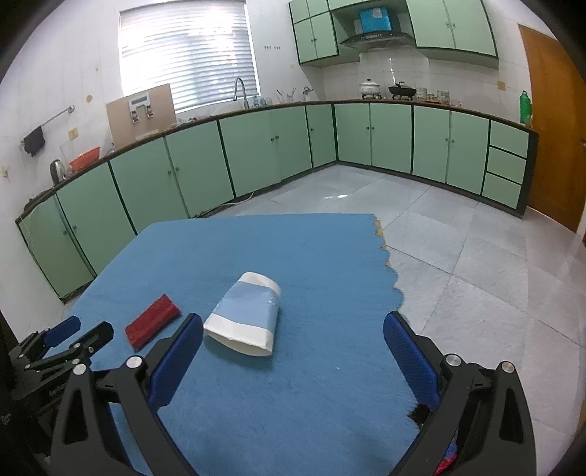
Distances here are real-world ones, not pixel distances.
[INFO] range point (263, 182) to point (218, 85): 117.0 cm.
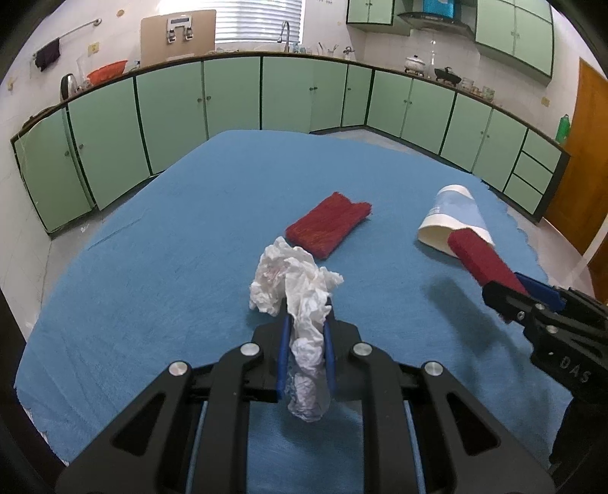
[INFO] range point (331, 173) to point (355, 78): 224.1 cm.
